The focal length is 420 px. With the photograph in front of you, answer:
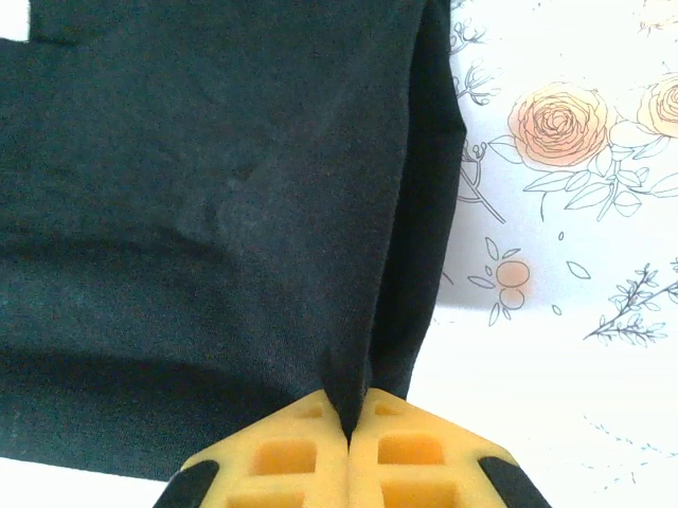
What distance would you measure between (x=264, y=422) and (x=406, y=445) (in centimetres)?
2.6

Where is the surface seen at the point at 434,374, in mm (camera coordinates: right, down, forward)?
(39, 51, 175)

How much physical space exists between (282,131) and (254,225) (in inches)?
1.85

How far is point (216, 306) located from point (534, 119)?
0.161m

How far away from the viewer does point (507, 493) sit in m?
0.054

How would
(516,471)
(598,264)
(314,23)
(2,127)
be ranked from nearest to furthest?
(516,471), (598,264), (314,23), (2,127)

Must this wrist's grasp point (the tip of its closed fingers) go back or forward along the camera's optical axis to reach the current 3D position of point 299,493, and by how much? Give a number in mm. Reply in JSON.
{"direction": "back", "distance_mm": 36}

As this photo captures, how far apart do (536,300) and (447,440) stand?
11.6cm

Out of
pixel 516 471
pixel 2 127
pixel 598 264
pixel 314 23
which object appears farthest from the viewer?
pixel 2 127

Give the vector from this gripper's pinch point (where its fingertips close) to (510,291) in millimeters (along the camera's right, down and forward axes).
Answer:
(68, -20, 76)

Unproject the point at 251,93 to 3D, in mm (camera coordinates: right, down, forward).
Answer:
(-45, -79, 203)

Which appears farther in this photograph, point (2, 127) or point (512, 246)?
point (2, 127)

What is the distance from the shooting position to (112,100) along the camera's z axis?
224 millimetres

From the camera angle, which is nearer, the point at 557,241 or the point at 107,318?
the point at 557,241

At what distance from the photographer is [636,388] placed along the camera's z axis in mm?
152

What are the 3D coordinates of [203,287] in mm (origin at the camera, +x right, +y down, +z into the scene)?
(-65, 16, 195)

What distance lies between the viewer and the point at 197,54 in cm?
21.3

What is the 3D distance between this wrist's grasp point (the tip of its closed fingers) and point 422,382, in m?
0.092

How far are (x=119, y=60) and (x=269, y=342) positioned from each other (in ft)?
0.581

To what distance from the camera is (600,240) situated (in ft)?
0.526

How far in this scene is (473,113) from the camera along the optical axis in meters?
0.179

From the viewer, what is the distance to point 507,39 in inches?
6.93

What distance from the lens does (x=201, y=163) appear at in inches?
8.12

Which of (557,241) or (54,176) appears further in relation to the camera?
(54,176)

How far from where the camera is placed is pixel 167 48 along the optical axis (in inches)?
8.56

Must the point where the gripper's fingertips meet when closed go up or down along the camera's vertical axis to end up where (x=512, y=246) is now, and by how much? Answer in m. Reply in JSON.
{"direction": "up", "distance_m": 0.039}

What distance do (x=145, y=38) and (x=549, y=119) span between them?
208 millimetres
